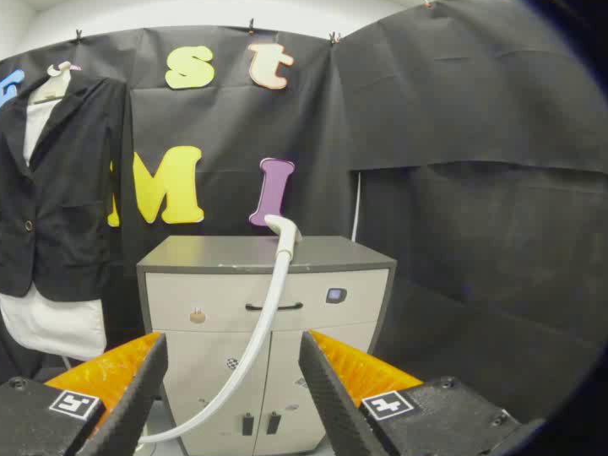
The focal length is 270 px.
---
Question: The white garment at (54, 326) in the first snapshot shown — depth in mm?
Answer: 364 mm

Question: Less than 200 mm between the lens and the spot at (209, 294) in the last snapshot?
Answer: No

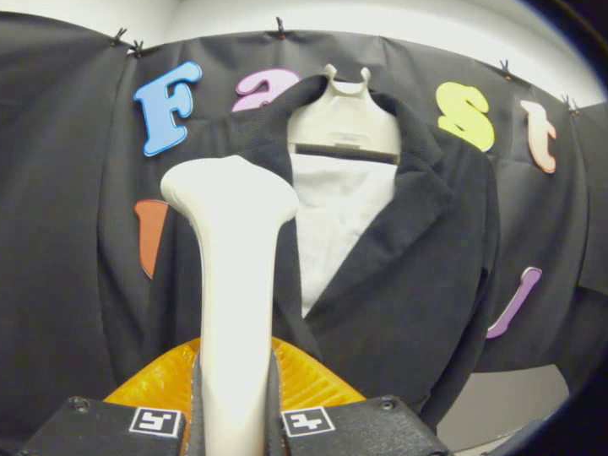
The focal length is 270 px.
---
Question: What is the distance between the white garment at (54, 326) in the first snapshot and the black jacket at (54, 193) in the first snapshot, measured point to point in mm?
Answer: 347 mm

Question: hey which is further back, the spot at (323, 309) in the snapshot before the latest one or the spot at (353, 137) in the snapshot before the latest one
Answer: The spot at (353, 137) in the snapshot before the latest one

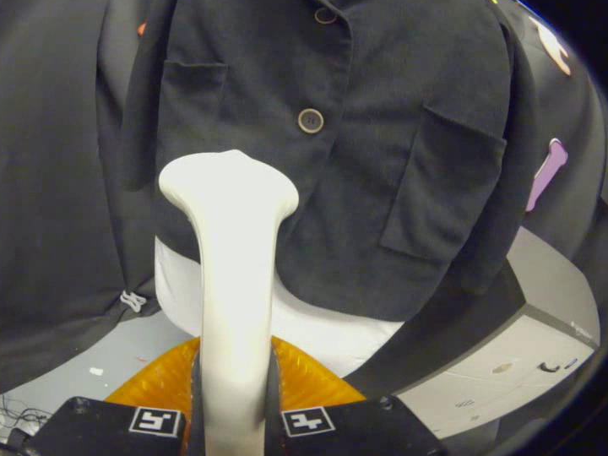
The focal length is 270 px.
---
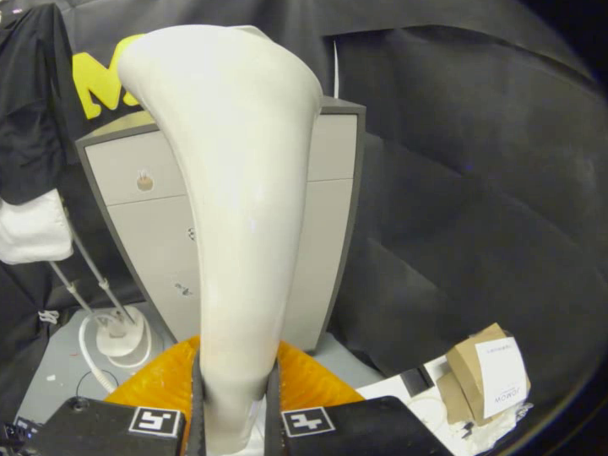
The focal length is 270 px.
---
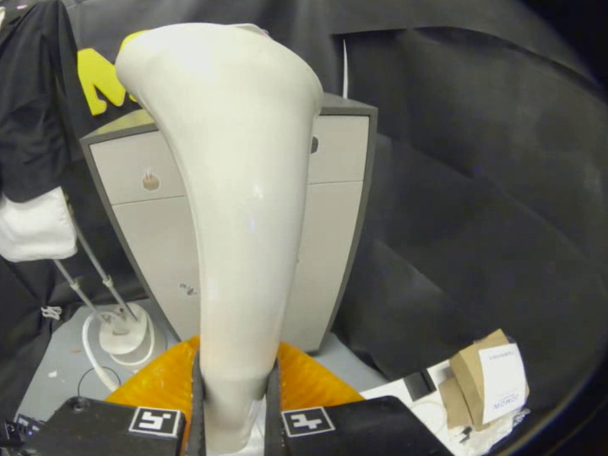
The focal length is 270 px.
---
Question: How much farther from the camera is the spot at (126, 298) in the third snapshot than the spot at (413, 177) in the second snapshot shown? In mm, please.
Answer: 779 mm

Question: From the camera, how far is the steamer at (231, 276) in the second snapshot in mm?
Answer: 114 mm

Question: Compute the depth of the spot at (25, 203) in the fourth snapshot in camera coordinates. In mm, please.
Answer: 337 mm

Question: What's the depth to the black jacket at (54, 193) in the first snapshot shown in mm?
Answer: 387 mm

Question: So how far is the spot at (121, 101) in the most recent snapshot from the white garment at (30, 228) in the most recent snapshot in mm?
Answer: 546 mm

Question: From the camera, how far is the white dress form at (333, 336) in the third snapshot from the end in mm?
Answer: 278 mm

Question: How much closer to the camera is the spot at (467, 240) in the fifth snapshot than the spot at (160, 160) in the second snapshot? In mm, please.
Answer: 112 mm

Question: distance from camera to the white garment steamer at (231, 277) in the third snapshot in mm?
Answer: 113 mm

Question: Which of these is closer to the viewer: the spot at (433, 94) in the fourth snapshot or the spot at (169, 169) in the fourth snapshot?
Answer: The spot at (169, 169) in the fourth snapshot

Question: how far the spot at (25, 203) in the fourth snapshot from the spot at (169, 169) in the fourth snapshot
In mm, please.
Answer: 356 mm

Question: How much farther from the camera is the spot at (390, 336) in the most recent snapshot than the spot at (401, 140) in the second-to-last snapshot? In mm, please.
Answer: 191 mm

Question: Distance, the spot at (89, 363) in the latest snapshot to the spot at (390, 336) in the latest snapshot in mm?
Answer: 1340 mm

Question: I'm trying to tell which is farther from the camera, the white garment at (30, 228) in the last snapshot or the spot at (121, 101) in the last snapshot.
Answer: The spot at (121, 101) in the last snapshot

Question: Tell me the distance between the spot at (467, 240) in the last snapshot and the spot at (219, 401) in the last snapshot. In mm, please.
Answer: 655 mm

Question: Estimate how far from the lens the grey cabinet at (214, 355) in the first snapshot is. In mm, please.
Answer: 497 mm

